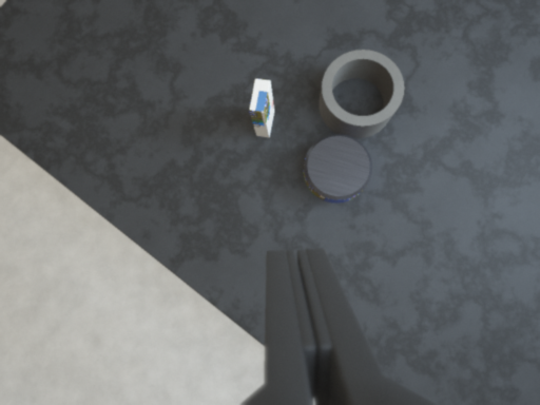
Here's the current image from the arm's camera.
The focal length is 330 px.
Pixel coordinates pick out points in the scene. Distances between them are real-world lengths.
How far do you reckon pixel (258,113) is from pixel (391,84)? Approximately 6.9 inches.
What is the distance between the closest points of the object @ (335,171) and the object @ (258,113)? Approximately 2.3 inches.
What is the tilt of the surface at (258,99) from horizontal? Approximately 0 degrees.
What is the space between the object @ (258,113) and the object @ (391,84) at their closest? Approximately 2.5 inches.
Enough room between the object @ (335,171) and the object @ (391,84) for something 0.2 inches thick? Yes.
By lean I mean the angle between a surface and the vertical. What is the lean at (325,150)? Approximately 90 degrees.
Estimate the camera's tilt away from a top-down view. Approximately 9 degrees.
